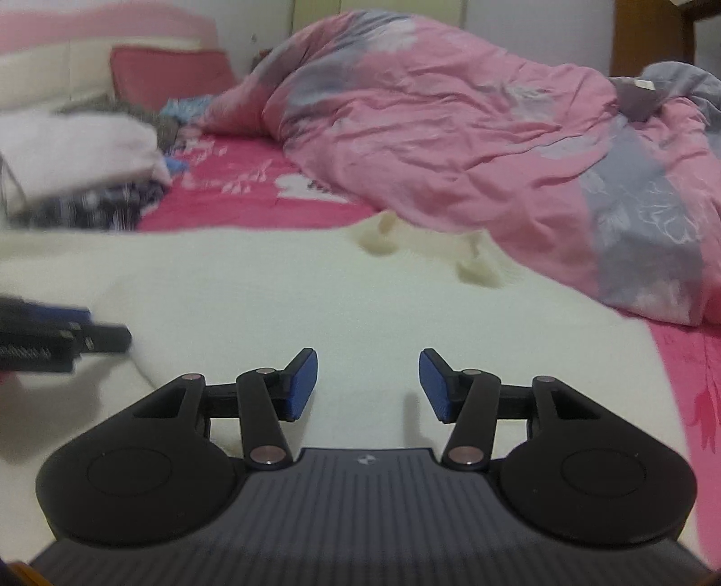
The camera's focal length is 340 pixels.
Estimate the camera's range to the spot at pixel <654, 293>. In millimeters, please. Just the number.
253
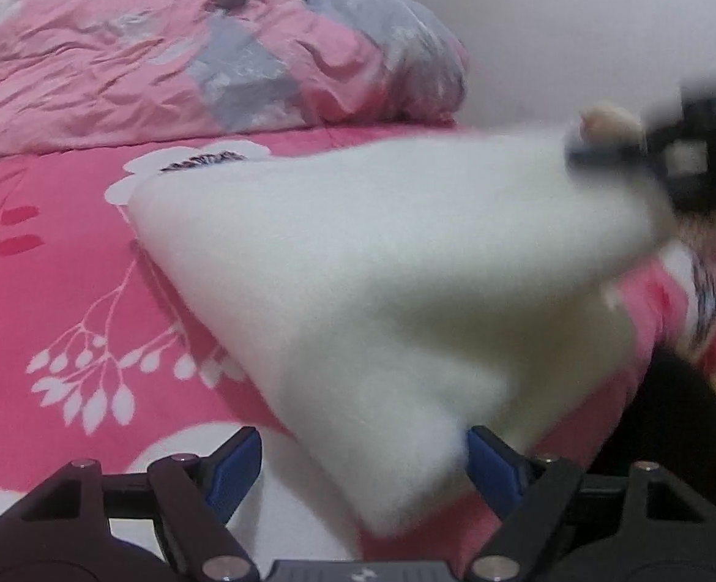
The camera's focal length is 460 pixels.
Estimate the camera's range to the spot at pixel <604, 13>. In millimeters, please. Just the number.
1203
